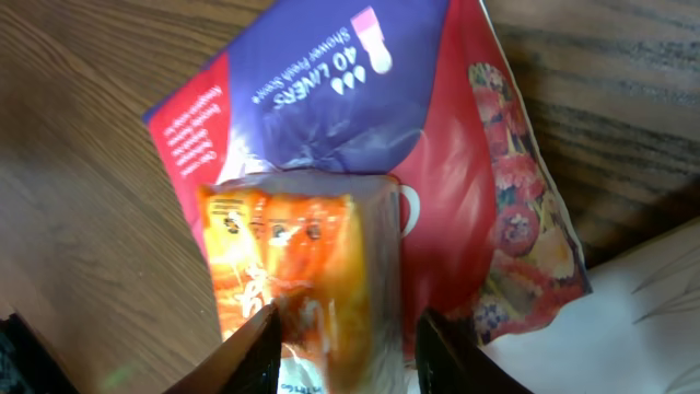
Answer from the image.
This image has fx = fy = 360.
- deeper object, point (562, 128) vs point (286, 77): point (562, 128)
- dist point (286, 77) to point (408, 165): 4.3cm
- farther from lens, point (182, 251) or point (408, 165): point (182, 251)
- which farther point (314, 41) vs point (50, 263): point (50, 263)
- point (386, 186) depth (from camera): 8.6cm
